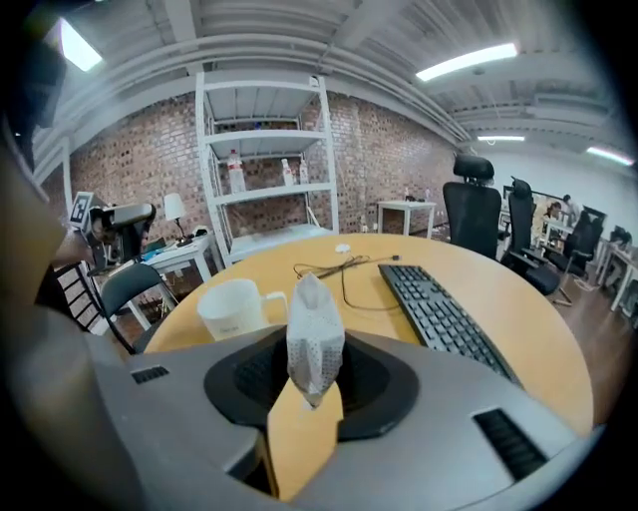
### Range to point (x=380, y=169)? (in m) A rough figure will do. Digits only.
1.93

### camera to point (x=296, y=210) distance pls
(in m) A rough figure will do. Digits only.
1.69

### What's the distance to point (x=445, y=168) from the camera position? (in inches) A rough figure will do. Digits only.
100

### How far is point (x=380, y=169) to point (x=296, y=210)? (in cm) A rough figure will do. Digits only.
139

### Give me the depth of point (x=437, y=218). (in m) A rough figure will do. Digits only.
2.87

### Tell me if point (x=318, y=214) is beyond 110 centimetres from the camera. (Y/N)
Y.

